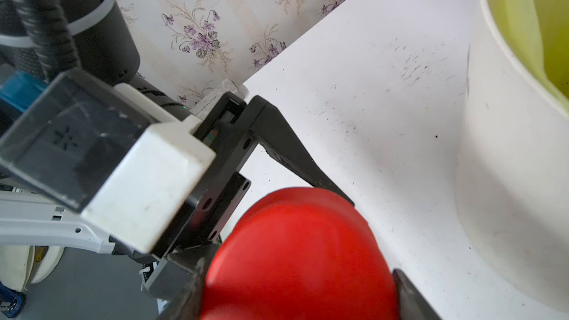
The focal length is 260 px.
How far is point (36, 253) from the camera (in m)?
0.581
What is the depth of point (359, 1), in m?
0.626
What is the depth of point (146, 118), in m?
0.088
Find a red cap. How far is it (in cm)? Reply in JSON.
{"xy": [299, 304], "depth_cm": 7.8}
